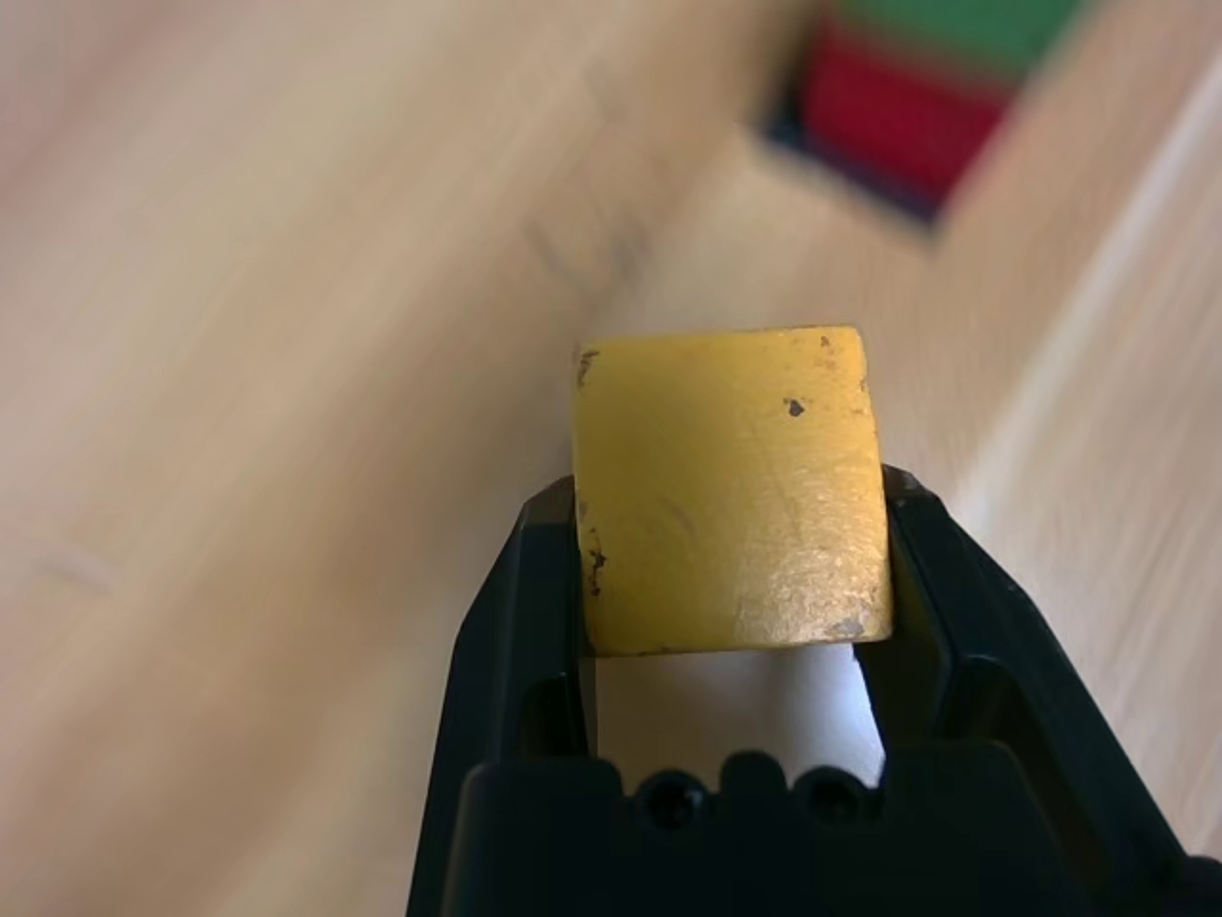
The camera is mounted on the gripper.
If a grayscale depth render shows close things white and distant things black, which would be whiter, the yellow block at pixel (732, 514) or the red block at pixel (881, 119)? the yellow block
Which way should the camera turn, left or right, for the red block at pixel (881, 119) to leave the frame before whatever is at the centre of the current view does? left
